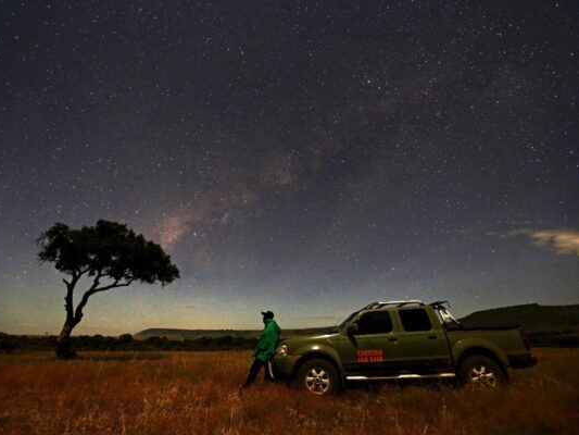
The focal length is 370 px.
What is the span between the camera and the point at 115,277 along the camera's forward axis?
90.1 feet

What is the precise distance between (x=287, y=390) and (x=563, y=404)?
5.12m

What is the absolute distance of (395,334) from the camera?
9.20 m

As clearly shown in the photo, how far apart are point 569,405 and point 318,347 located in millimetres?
4798

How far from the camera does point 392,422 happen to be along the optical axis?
585cm

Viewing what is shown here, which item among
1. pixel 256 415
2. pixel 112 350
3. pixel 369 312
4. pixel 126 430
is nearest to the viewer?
pixel 126 430

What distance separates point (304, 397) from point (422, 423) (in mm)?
2796

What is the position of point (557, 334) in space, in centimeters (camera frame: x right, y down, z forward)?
(5368, 2356, 7616)

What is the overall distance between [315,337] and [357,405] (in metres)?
2.23

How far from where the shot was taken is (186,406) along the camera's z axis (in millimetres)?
6925

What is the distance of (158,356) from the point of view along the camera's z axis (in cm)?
2673

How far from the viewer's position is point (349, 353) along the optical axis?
906 centimetres

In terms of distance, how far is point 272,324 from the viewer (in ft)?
32.7

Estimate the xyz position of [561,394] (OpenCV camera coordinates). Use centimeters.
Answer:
(490, 320, 687)

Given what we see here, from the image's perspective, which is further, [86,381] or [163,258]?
[163,258]

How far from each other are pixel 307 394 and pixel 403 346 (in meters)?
2.66

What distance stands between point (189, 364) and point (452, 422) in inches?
557

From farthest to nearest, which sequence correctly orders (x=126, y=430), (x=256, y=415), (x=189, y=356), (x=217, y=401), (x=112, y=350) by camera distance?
1. (x=112, y=350)
2. (x=189, y=356)
3. (x=217, y=401)
4. (x=256, y=415)
5. (x=126, y=430)

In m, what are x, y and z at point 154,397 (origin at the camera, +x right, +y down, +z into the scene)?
(-2.96, 3.96, 8.02)

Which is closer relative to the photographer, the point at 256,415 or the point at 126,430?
the point at 126,430

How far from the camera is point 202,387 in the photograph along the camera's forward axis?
9435 millimetres

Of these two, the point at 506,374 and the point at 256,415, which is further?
the point at 506,374

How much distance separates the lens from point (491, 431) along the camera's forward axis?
523cm
